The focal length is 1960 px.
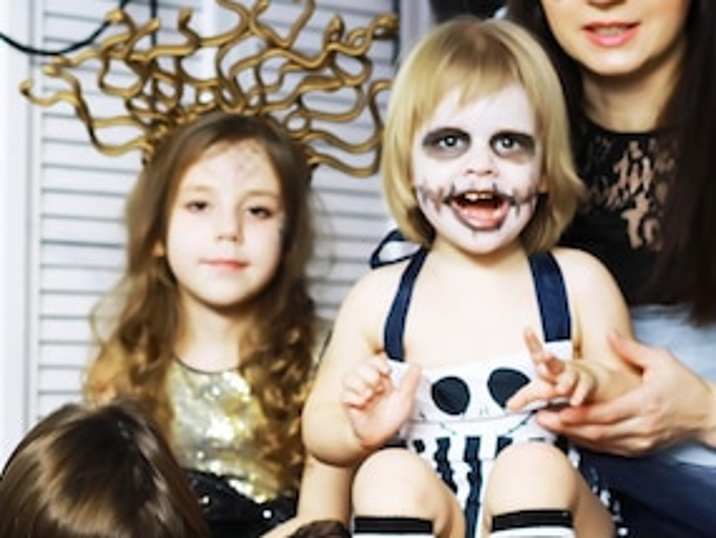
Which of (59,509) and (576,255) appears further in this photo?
(576,255)

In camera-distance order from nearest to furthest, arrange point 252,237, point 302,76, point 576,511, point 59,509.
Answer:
point 59,509
point 576,511
point 252,237
point 302,76

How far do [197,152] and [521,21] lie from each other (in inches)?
18.3

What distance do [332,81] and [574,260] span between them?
746mm

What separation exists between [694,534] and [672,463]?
8 centimetres

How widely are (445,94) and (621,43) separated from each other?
281mm

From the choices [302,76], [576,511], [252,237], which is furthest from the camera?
[302,76]

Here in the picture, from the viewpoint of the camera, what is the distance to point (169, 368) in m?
2.63

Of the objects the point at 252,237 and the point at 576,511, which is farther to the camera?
the point at 252,237

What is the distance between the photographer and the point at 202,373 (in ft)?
8.60

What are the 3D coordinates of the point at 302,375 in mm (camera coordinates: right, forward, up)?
(-74, 2623, -143)

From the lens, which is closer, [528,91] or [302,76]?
[528,91]

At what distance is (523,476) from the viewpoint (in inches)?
80.3

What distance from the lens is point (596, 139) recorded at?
2.44 metres

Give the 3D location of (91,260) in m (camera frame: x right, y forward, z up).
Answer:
(-0.40, 2.90, 0.01)

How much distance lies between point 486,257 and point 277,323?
1.57 feet

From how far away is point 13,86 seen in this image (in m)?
2.83

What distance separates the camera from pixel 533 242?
2.28 metres

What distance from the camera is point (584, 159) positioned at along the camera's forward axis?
2.44 m

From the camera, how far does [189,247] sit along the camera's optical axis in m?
2.59

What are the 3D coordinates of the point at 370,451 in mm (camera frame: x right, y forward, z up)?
(14, 2184, -203)

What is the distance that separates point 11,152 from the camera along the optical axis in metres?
2.82

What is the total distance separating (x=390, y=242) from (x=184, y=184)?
29 centimetres
